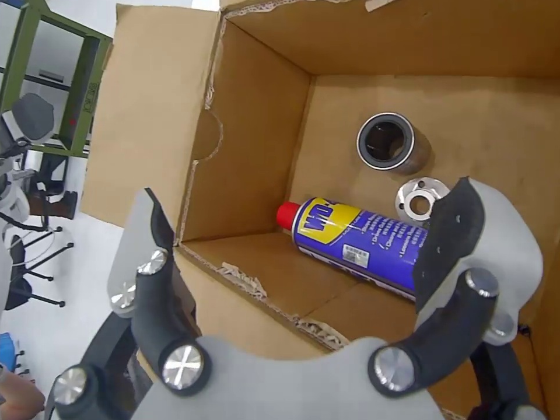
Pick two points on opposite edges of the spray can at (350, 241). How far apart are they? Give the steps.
Actual size ≈ 5.9 cm
Endpoints: (340, 268), (364, 210)
Size in pixels = √((364 − 340)² + (268 − 210)²) = 63 px
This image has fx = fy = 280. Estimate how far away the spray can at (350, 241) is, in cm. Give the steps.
Depth = focal length × actual size / size in pixels = 280 × 5.9 / 63 = 26.2 cm
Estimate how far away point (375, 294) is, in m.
0.249
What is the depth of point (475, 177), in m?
0.258
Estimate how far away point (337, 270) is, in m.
0.289
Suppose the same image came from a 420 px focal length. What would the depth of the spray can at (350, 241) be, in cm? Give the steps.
Depth = focal length × actual size / size in pixels = 420 × 5.9 / 63 = 39.3 cm
